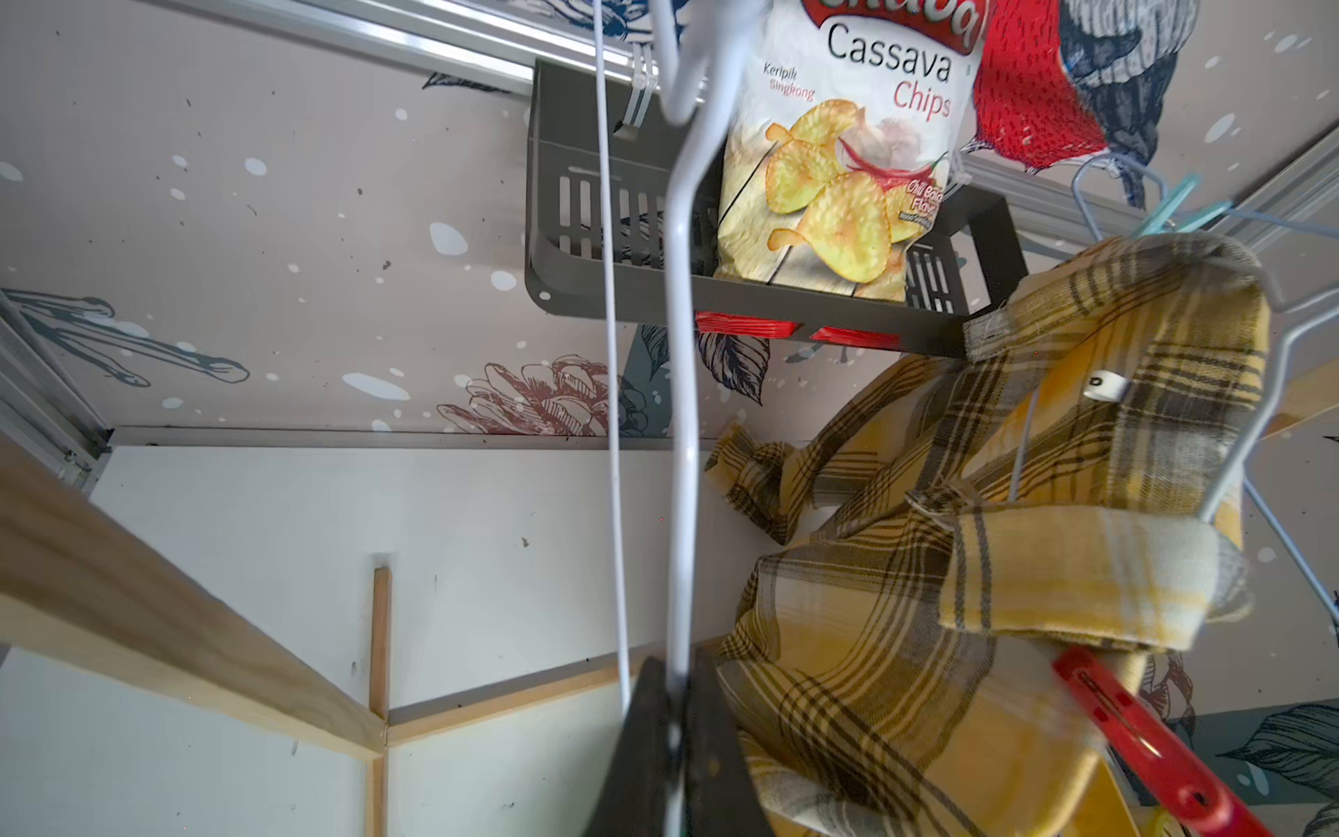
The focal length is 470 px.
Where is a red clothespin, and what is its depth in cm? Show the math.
Pixel: (1174, 774)
Opposite edges: (1137, 775), (1175, 736)
Span in pixels = sqrt((1175 - 1137)**2 + (775 - 736)**2) = 54 px
Physical span ~ 1.4 cm
Distance = focal length * physical span / span in pixels = 470 * 1.4 / 54 = 12.2 cm
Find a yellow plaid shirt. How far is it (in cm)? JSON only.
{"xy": [913, 725], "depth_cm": 19.0}
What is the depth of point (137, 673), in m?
0.124
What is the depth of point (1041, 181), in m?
0.436
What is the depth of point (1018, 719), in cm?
15.9
